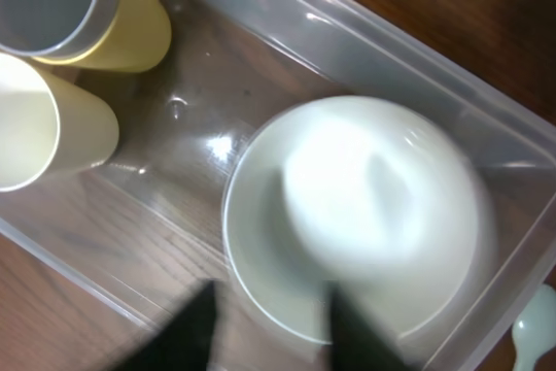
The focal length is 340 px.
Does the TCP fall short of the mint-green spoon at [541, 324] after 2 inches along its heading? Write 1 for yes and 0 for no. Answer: 1
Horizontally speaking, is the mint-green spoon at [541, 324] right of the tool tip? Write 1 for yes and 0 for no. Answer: 1
